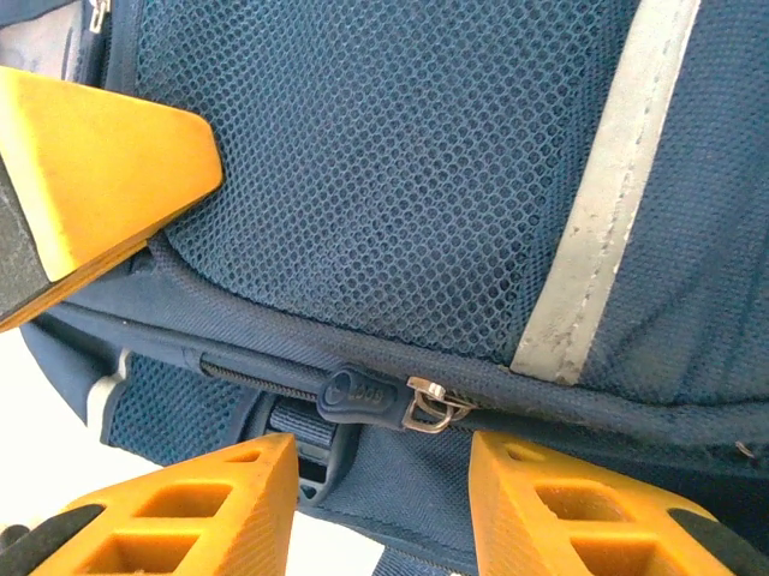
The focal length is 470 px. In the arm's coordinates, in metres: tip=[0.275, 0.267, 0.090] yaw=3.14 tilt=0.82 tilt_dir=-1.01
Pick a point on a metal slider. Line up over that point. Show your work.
Metal slider: at (430, 406)
Spot straight below the gripper: (419, 456)
Offset right in the picture: about 0.009 m
Offset up in the picture: about 0.012 m
Picture right, in the arm's axes = (cos(yaw), sin(yaw)) = (cos(3.14), sin(3.14)) = (-1.000, 0.002)
Picture up, in the arm's axes = (-sin(yaw), cos(yaw)) = (-0.002, -1.000)
Move = offset right * picture right + offset up * picture up = 0.009 * (-1.000, 0.002) + 0.012 * (-0.002, -1.000) = (-0.009, -0.012) m
Target = tip + move = (0.275, 0.267) + (-0.009, -0.012) = (0.266, 0.255) m
Distance to move = sqrt((-0.009)^2 + (-0.012)^2) = 0.015 m
Already lined up (within 0.02 m)? 0.015 < 0.02, so yes
